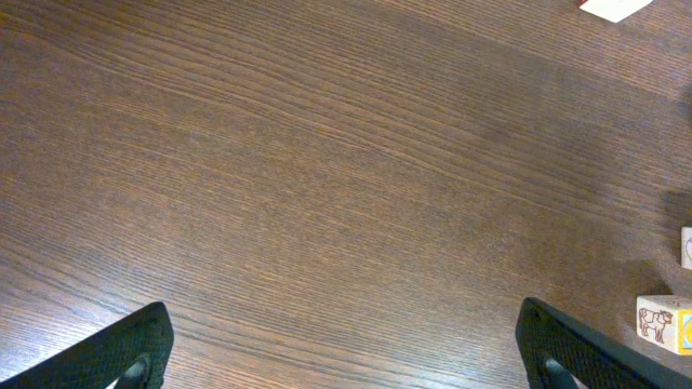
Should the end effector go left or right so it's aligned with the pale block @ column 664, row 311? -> right
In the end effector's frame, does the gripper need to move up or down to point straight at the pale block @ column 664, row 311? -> down
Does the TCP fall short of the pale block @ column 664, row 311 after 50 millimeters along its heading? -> yes
